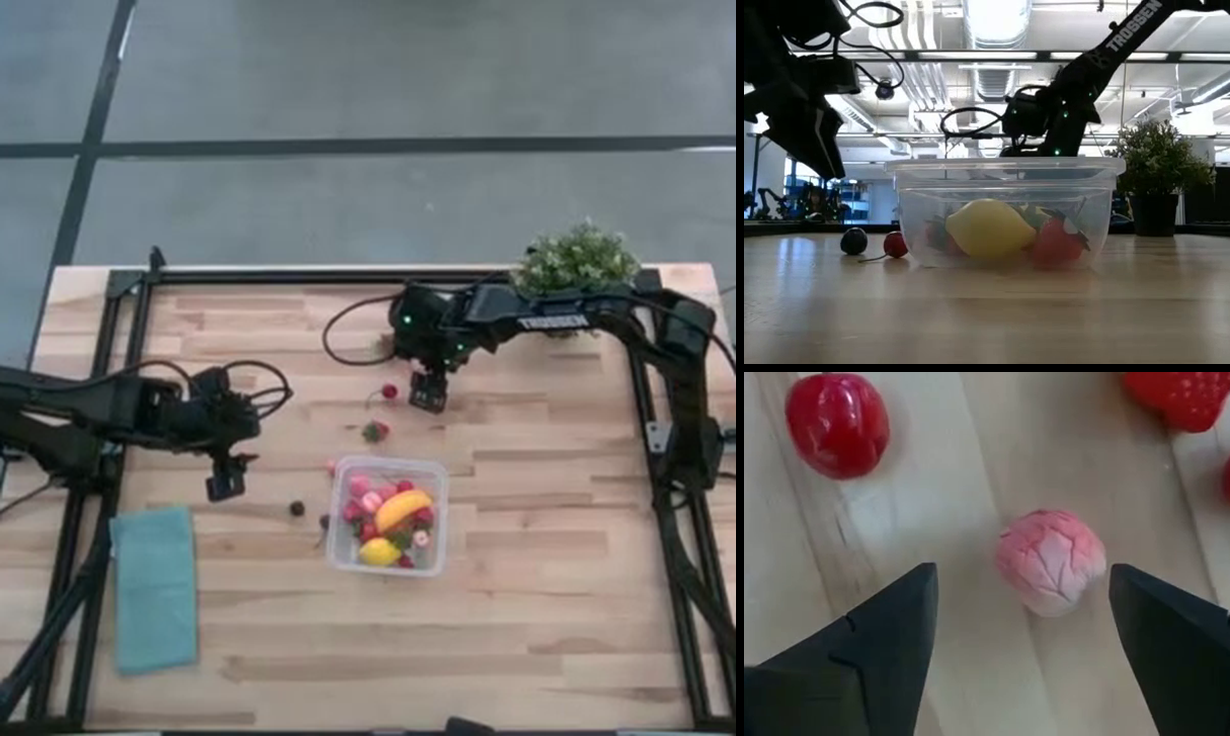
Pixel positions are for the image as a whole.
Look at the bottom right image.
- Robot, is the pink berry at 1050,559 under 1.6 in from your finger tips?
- yes
